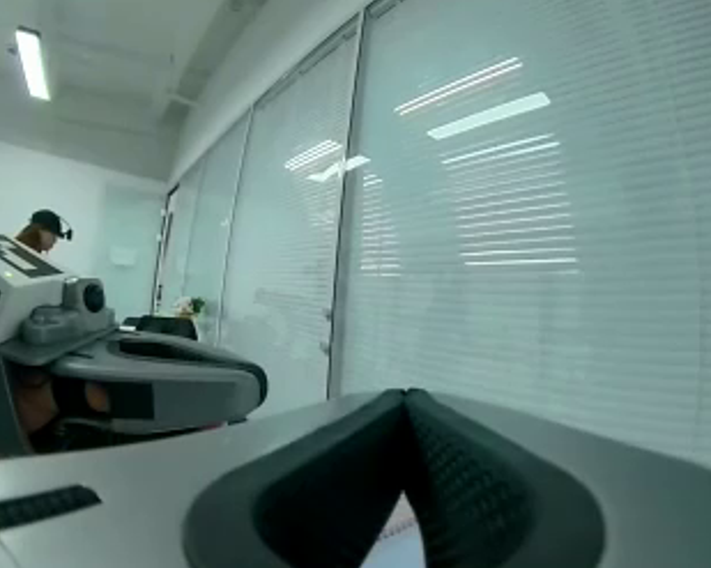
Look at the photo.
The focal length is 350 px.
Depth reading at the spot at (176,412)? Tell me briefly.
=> Estimated at 16.8 cm.
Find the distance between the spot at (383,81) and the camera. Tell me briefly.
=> 101.2 cm, roughly.
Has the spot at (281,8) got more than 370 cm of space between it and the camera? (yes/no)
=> no
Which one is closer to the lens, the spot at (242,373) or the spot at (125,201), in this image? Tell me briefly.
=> The nearer one is the spot at (242,373).
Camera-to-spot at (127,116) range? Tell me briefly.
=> 377.9 cm from the camera.
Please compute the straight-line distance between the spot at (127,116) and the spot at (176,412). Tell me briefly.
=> The distance is about 507.7 cm.
